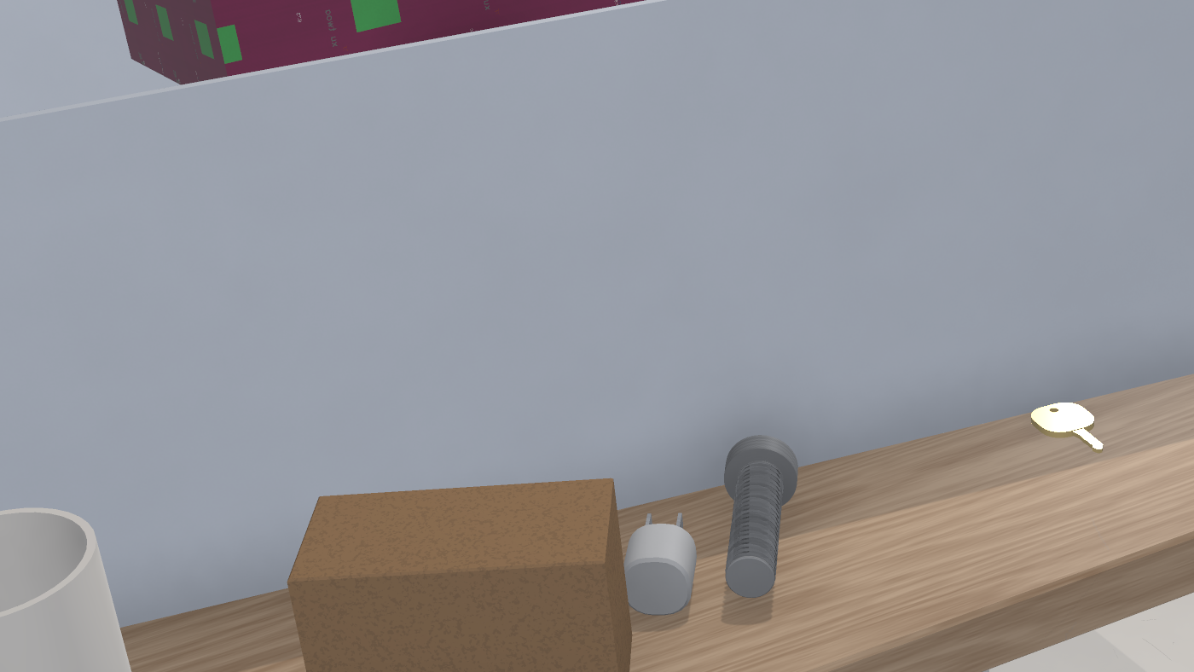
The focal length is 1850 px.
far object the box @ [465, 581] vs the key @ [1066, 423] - the key
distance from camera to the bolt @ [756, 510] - 0.747 m
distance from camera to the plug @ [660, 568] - 0.720 m
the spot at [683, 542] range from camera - 0.733 m
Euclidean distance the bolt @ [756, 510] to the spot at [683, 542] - 0.035 m
